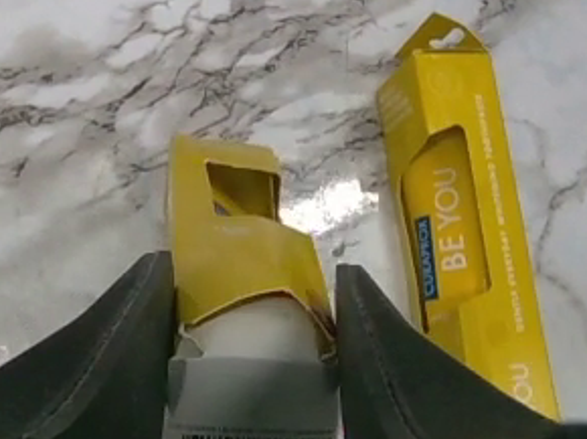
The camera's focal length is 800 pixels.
Query: Find the distance between the point at <219, 431> and the camera. Tell me briefly.
Result: It's about 0.141 m away.
Query: In terms of distance to the camera, which is greater: the point at <559, 13> or the point at <79, 245>? Tell me briefly.
Result: It's the point at <559, 13>.
Query: How far does the camera sit from the point at <383, 98>? Tell me briefly.
Result: It's about 0.318 m away.
Query: Distance of the point at <79, 245> relative to the point at <559, 13>? Tell me briefly.
Result: Somewhere around 0.240 m.
Query: Could you estimate how far the point at <43, 3> is from the camera? Tell me briefly.
Result: The depth is 0.299 m.
Query: Find the depth of the point at <334, 195>. Tell me briefly.
Result: Close to 0.310 m.
